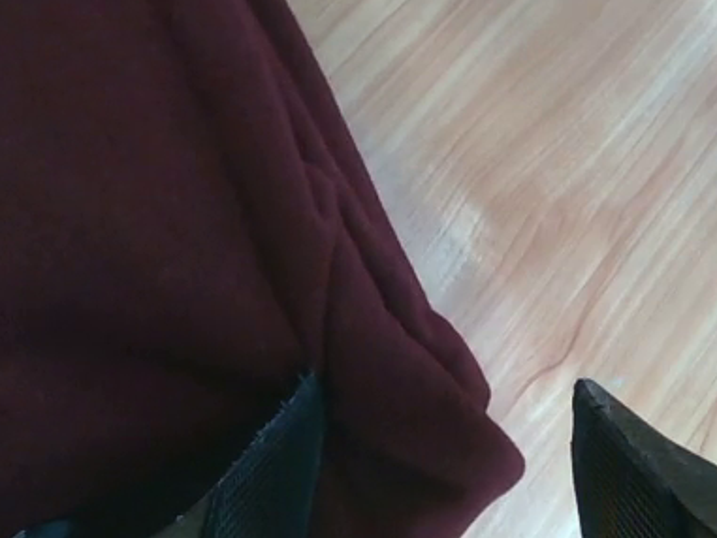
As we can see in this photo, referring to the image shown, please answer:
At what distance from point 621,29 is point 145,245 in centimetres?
13.6

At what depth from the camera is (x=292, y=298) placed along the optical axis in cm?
14.5

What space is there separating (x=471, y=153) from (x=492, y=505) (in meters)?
0.088

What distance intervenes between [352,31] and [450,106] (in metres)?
0.028

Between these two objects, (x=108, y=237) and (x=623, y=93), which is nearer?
(x=108, y=237)

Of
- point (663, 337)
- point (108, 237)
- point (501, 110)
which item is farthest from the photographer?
point (663, 337)

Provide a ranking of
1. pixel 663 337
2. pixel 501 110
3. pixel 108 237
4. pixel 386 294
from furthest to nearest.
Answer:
pixel 663 337 > pixel 501 110 > pixel 386 294 > pixel 108 237

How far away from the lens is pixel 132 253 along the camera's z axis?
0.134 meters

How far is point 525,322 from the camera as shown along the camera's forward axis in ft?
0.603

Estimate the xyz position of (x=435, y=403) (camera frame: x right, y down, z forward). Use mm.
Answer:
(16, 28, 153)

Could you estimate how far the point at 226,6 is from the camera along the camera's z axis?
140 mm

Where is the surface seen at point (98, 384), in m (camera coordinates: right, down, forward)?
(-0.046, 0.021, 0.135)

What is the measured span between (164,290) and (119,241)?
0.011m

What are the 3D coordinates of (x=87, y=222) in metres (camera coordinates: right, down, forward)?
(-0.046, -0.008, 0.132)

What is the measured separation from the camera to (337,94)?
0.160 m

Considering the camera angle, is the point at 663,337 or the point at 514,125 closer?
the point at 514,125

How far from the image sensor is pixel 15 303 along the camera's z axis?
0.421 feet

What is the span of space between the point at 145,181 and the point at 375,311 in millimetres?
49

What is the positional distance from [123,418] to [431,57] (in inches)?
3.97

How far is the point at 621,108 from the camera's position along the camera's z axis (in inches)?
7.62

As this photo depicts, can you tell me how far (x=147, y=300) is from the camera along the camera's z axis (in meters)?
0.135

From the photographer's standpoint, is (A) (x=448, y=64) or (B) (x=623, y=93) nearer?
(A) (x=448, y=64)

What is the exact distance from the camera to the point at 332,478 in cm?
15.2
